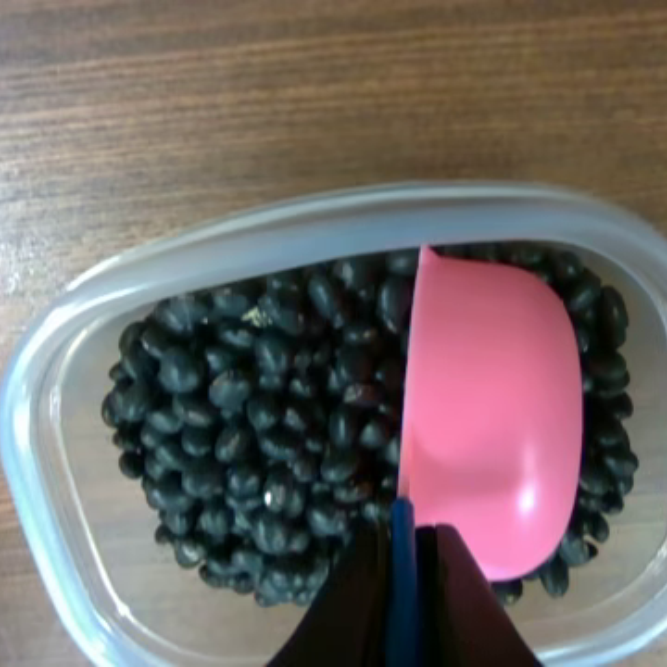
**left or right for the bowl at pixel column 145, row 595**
left

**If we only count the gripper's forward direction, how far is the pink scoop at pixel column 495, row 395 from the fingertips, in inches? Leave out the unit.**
1.2

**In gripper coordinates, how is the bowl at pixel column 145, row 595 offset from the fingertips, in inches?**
left by 3.9; down by 4.4; forward by 3.5

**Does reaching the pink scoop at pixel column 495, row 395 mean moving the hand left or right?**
right

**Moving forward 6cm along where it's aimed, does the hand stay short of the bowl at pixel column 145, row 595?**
yes

